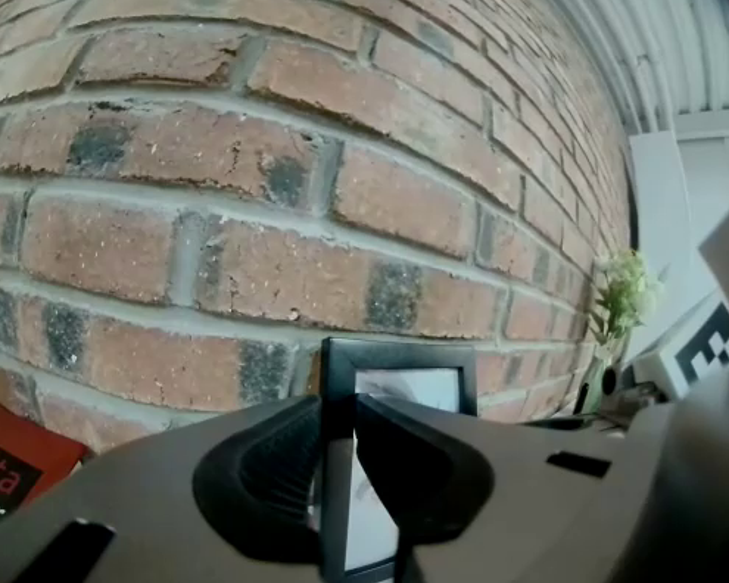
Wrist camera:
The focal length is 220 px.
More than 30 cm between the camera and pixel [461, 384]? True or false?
false

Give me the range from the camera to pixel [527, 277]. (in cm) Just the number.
20.5

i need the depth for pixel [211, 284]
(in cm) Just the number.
9.2

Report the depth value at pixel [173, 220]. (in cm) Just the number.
8.0

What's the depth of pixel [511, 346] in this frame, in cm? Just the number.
20.7

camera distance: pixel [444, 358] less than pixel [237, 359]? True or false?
false

